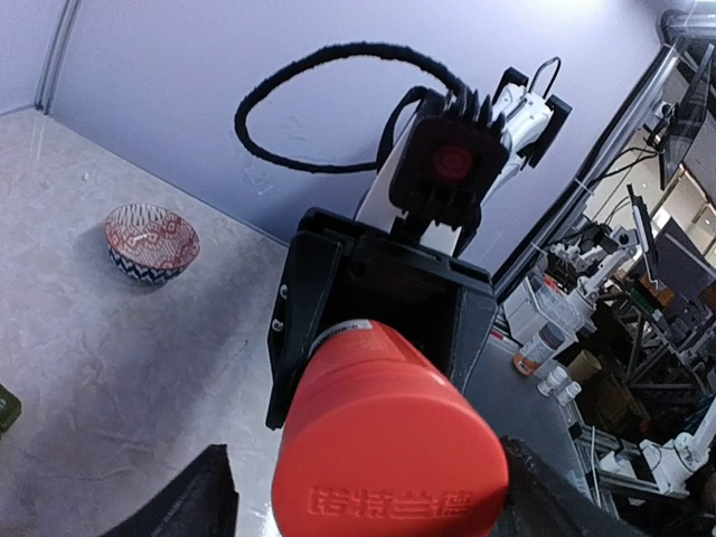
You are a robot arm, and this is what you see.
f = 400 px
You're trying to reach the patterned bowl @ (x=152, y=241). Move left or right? left
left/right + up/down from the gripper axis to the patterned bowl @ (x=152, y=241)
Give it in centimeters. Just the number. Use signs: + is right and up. -25.9, -7.9
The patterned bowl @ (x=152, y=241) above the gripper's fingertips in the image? yes
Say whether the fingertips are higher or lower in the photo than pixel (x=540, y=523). higher
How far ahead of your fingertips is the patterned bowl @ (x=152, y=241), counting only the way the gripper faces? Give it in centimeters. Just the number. 35.9
